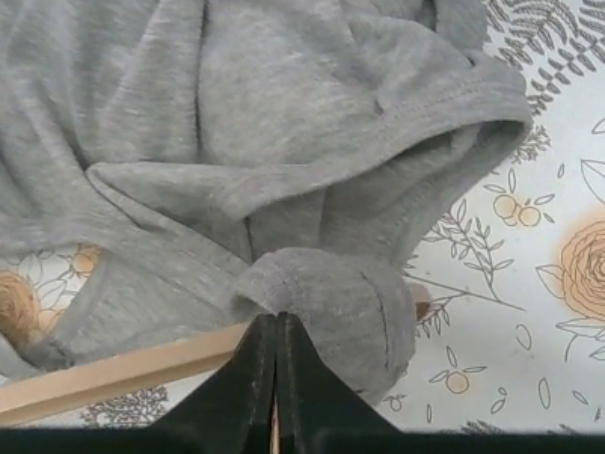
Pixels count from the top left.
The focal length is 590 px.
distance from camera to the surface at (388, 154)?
20.0 cm
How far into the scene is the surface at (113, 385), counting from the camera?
14.8 cm
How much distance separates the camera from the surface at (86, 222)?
25.7 cm
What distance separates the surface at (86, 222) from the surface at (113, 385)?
12.6 cm
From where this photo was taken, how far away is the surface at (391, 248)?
23.6 cm
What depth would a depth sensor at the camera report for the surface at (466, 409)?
25.2 cm
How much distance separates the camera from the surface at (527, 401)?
24.6 cm
